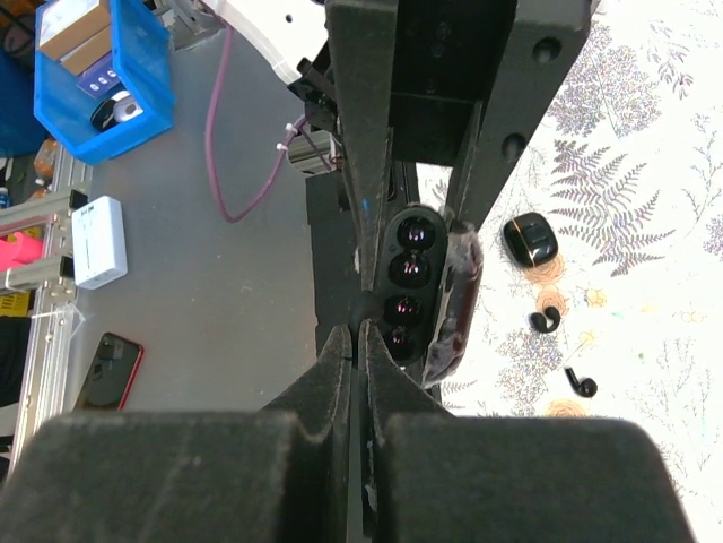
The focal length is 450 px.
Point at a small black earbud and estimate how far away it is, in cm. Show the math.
Position in the image: (538, 321)
Edge pixels: (532, 327), (559, 315)
Size in the image = √((559 − 532)² + (327 − 315)²) = 30 px
Actual size ≈ 2.8 cm
Depth = focal length × actual size / size in the image = 450 × 2.8 / 30 = 42.0 cm
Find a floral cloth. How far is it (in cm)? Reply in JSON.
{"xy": [621, 164], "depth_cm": 43.7}
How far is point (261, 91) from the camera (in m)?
0.624
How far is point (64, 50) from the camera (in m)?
0.639
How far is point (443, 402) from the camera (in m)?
0.436
